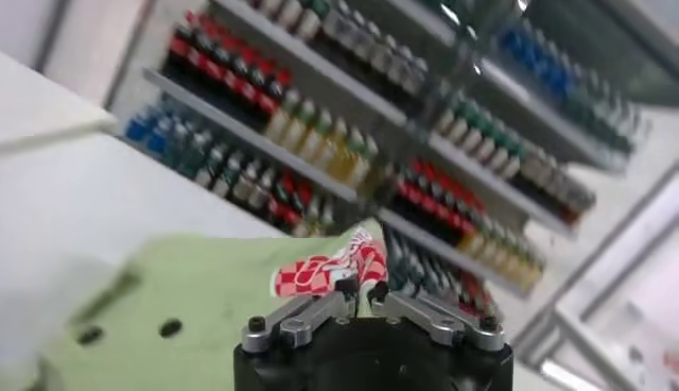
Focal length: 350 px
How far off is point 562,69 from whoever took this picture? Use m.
It's 1.409 m away.
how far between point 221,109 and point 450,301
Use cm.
126.7 cm
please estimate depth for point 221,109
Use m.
Its depth is about 1.280 m.
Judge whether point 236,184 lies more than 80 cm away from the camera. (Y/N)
Y.
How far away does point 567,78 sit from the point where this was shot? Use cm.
Roughly 142.0 cm.
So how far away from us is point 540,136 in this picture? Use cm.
Looks like 168.4 cm.
